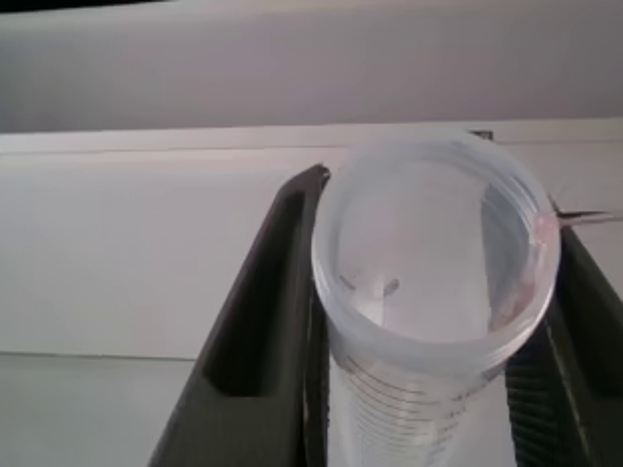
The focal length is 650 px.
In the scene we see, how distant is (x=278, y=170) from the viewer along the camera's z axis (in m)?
0.820

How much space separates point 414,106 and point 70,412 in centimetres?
79.1

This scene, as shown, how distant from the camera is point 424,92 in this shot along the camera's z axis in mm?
998

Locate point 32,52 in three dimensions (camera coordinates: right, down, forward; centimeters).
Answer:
(-45.3, -29.5, 106.6)

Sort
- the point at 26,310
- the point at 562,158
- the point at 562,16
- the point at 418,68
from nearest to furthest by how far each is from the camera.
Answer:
the point at 562,158 → the point at 562,16 → the point at 418,68 → the point at 26,310

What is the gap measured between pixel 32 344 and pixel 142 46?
563mm

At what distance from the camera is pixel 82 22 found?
40.06 inches

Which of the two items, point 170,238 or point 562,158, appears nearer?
point 562,158

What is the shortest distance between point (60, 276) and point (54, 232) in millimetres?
98

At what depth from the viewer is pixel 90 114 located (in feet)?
3.721

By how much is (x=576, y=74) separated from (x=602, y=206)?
0.256 metres

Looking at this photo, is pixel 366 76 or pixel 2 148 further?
pixel 366 76

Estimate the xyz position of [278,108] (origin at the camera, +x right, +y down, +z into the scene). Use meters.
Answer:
(-0.053, -0.205, 1.060)

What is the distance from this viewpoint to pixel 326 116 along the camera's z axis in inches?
41.52

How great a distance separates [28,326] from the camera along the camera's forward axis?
1.138 meters

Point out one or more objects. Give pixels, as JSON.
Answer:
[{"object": "tube", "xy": [430, 292]}]

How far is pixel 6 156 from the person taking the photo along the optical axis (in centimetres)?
89.9

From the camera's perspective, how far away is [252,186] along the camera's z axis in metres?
0.848
